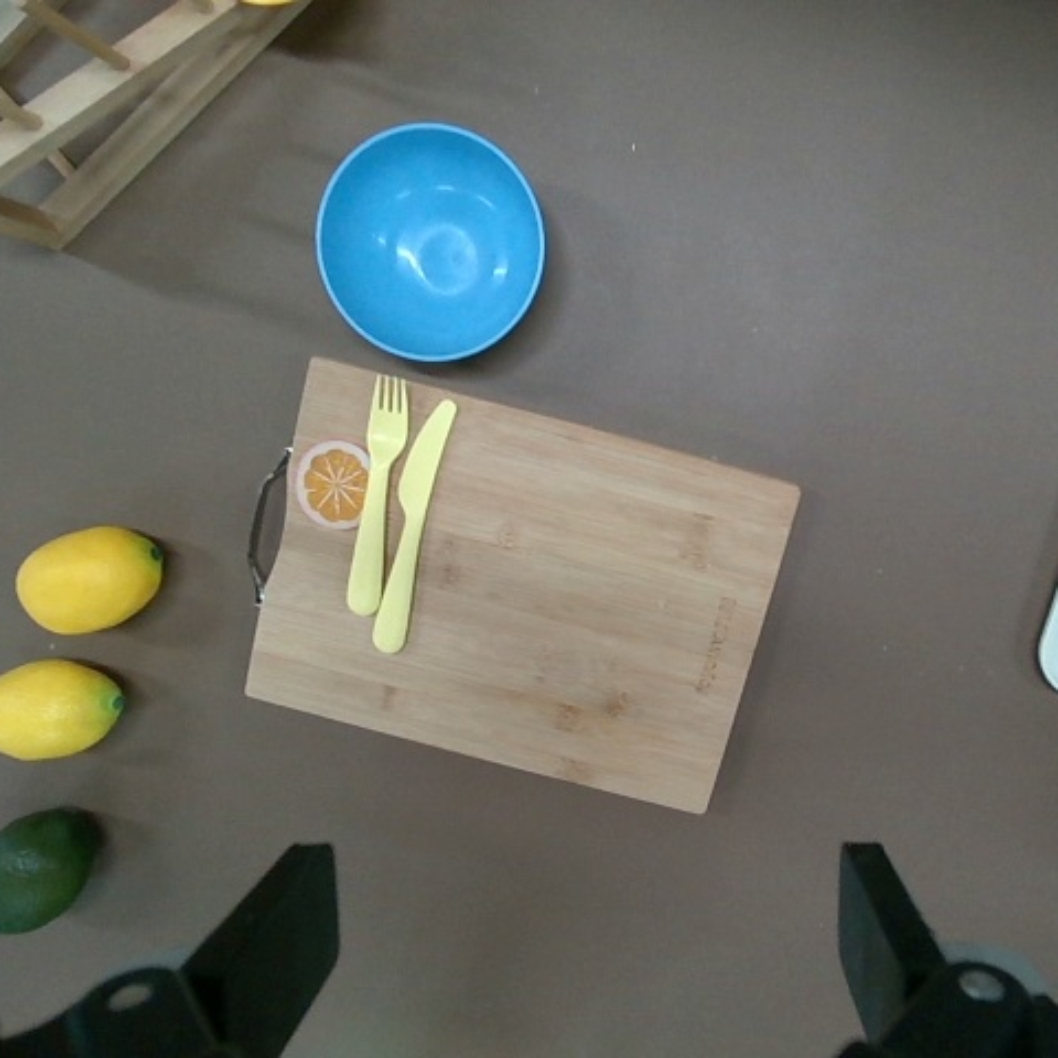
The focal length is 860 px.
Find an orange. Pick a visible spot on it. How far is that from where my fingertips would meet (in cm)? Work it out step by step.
Where the fingertips would meet: pixel (590, 861), depth: about 16.4 cm
Orange: pixel (331, 479), depth: about 55.7 cm
Forward = object depth - fingertip depth = 55.7 - 16.4 = 39.3 cm
Right of the fingertips: about -19.3 cm
Down from the fingertips: about -10.1 cm
Straight-line distance = sqrt(forward^2 + right^2 + down^2) = sqrt(39.3^2 + (-19.3)^2 + (-10.1)^2) = 44.9 cm
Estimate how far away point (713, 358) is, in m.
0.557
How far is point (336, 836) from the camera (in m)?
0.608
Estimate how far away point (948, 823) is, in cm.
60.2
